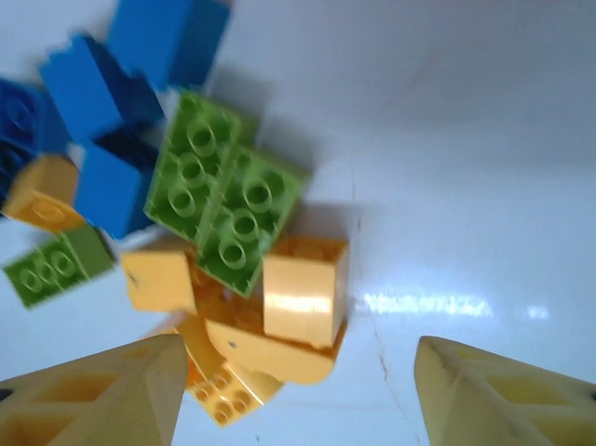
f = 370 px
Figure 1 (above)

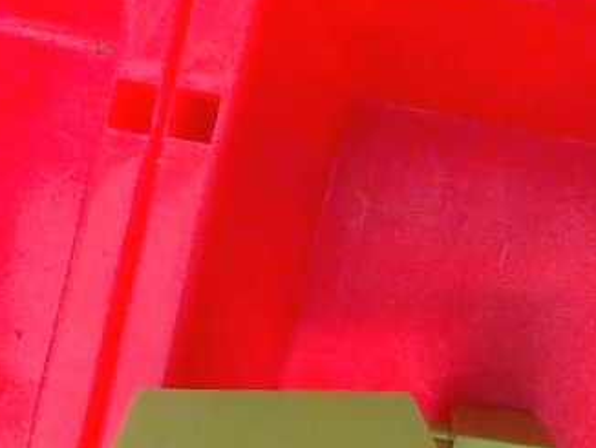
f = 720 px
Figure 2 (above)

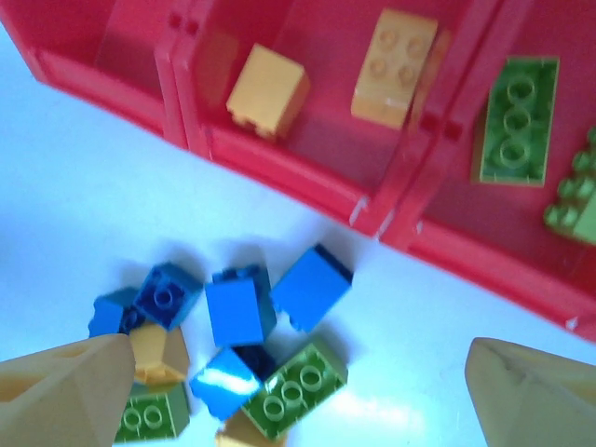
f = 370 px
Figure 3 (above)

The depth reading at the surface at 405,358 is 9 inches.
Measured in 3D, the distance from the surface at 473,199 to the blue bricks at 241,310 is 6 inches.
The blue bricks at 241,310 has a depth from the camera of 9 inches.
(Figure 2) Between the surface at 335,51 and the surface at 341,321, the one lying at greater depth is the surface at 341,321.
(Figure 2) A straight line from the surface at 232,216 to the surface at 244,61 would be 1 inch long.
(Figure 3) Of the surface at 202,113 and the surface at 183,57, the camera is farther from the surface at 202,113.
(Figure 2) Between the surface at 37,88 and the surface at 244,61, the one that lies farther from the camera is the surface at 37,88.
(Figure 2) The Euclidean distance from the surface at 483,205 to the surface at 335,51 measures 2 inches.
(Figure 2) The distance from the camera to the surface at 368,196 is 7 inches.
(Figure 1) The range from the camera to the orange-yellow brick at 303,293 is 6 inches.
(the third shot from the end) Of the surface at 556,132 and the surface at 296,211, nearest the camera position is the surface at 556,132.
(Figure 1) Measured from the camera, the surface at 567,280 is 6 inches away.
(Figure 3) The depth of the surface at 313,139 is 9 inches.
